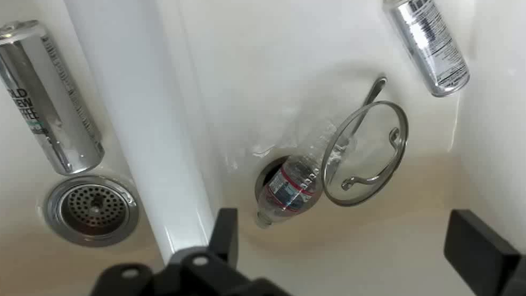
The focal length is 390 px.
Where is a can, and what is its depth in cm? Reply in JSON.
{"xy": [17, 45], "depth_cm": 36.7}
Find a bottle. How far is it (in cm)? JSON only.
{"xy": [292, 192], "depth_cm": 50.0}
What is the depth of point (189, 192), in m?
0.315
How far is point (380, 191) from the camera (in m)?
0.546
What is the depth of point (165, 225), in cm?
32.6
